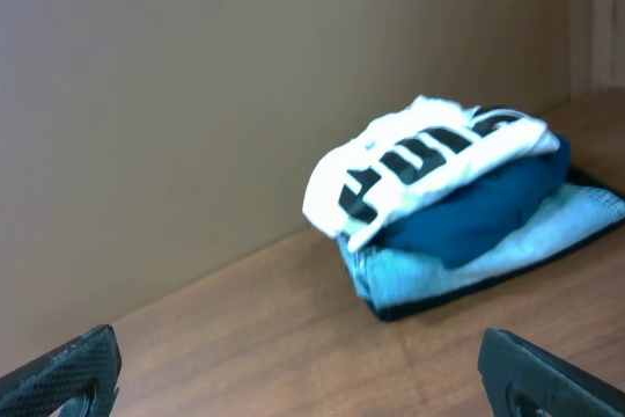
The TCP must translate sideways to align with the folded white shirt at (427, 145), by 11.5 centimeters right.
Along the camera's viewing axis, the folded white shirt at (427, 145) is 36.5 centimeters out.
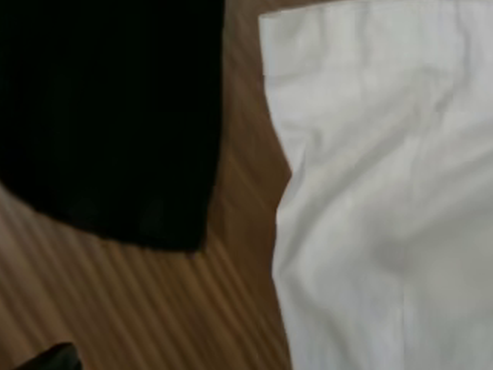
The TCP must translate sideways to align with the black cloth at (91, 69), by 7.7 centimeters left.
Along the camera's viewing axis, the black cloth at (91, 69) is 18.0 centimeters out.
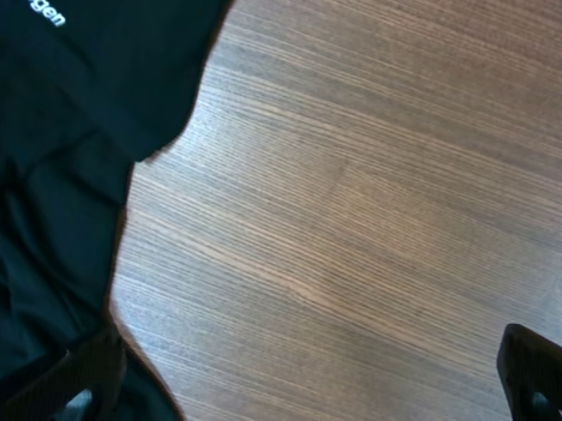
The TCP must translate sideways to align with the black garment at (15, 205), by 18.9 centimeters left.
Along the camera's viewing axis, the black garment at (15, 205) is 24.5 centimeters out.
